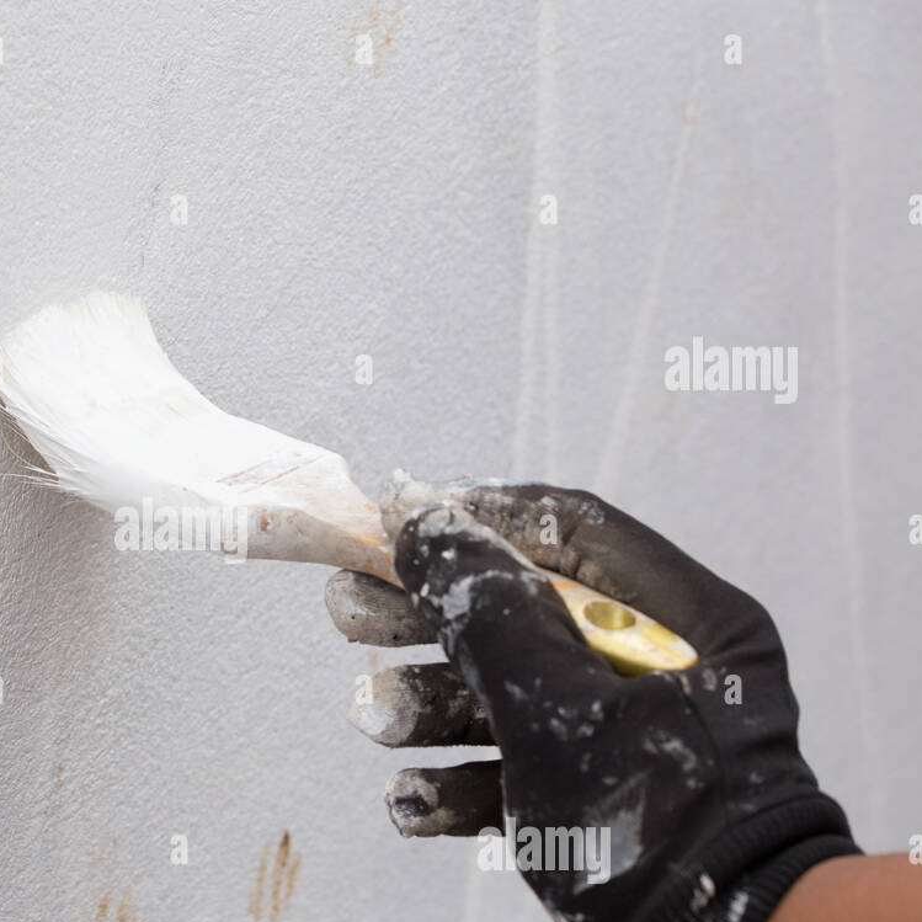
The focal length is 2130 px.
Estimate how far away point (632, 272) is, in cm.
90.5
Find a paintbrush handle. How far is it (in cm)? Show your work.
Location: (372, 554)
Endpoints: (260, 512), (694, 654)
Span in the image = √((694 − 260)² + (654 − 512)²) = 457 px
True span ≈ 13.5 cm
Depth = focal length × true span / span in the image = 2130 × 13.5 / 457 = 62.9 cm
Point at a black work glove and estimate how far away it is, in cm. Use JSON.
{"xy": [601, 740], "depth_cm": 55.1}
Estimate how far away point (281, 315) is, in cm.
77.5
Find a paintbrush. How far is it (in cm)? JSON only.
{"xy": [222, 459], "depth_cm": 67.0}
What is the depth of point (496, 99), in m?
0.832
